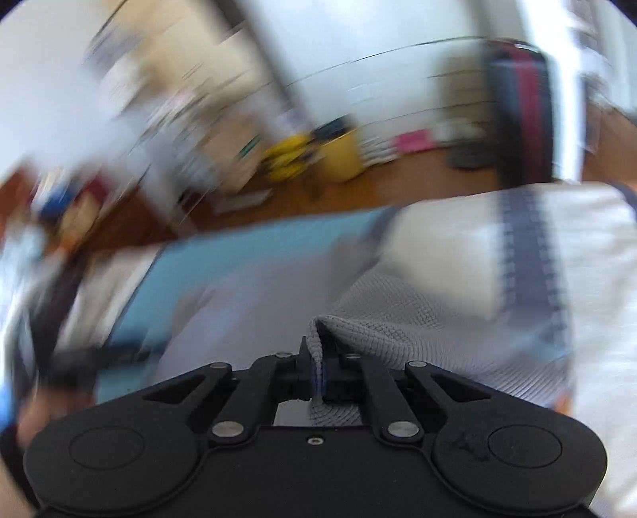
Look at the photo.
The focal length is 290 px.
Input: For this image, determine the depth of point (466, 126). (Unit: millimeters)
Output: ~1220 mm
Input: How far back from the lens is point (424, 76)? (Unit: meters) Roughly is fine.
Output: ~1.24 m
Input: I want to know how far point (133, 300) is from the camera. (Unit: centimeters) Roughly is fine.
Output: ~48 cm
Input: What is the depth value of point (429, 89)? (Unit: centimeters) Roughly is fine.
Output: ~129 cm
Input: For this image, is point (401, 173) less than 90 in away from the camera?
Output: yes
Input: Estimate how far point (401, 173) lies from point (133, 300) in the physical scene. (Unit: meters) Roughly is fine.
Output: ~1.18 m
